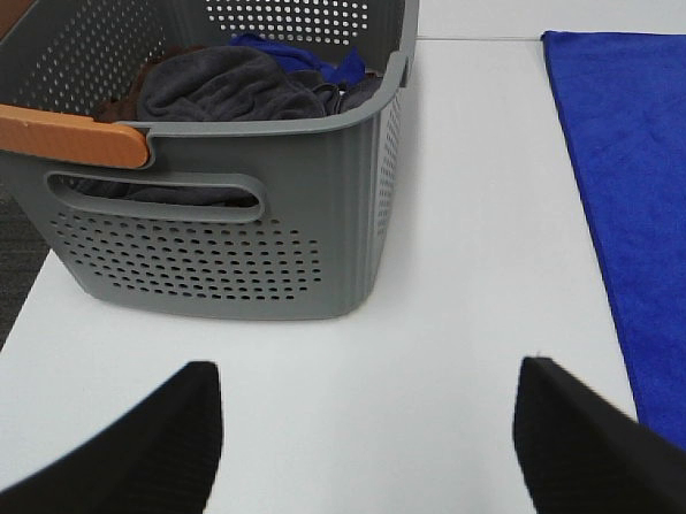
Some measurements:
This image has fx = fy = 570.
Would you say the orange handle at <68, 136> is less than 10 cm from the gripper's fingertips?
No
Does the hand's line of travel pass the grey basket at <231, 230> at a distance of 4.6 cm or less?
No
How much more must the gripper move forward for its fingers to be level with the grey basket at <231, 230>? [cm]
That'd be 21.7 cm.
